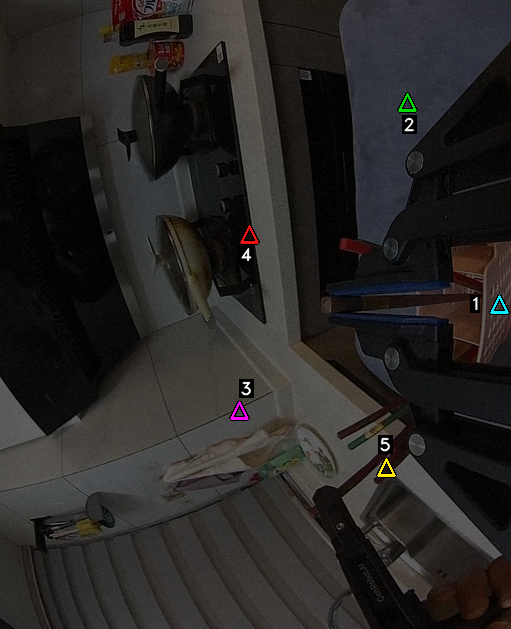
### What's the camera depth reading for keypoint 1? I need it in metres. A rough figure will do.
0.18 m

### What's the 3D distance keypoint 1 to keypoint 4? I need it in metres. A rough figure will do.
0.57 m

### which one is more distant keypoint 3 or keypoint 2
keypoint 3

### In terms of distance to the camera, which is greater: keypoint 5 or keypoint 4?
keypoint 4

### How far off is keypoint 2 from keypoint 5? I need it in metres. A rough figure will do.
0.41 m

